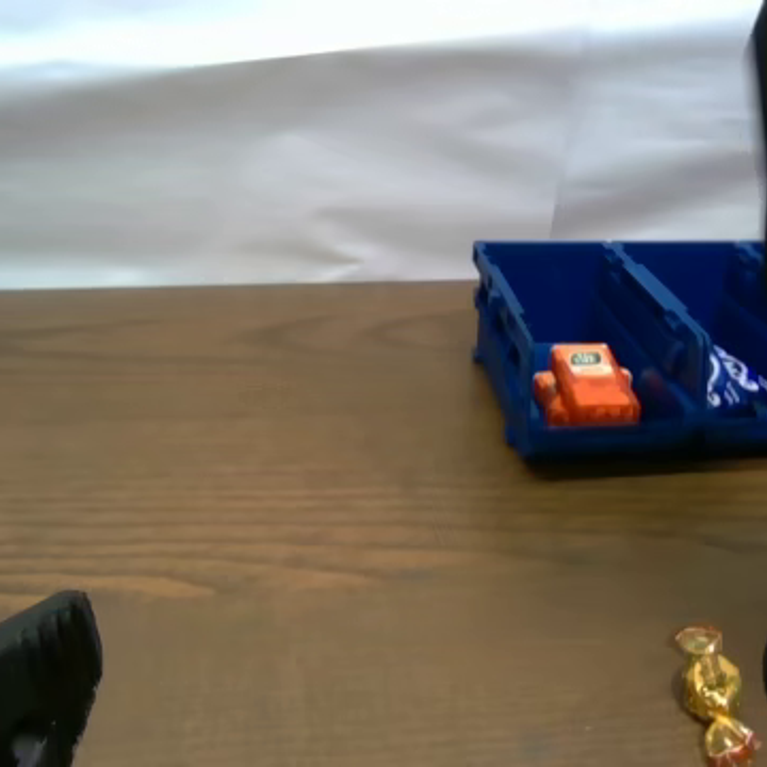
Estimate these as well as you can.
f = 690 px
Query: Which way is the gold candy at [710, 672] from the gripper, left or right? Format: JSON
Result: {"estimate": "right"}
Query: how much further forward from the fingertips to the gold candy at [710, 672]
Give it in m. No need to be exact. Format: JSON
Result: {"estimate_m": 0.13}
